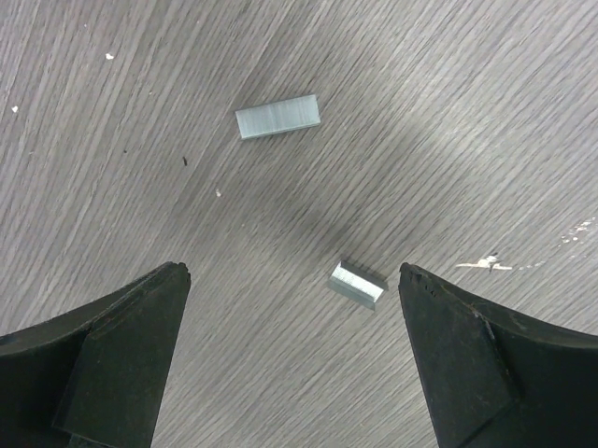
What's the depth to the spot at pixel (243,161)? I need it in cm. approximately 16.1 centimetres
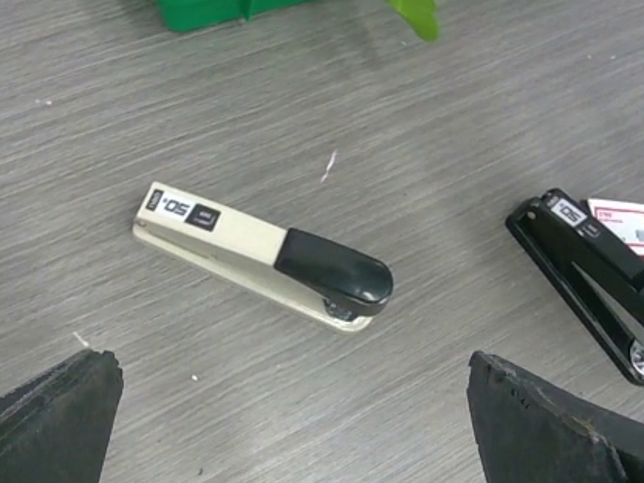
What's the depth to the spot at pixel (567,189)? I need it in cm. approximately 44.4 centimetres
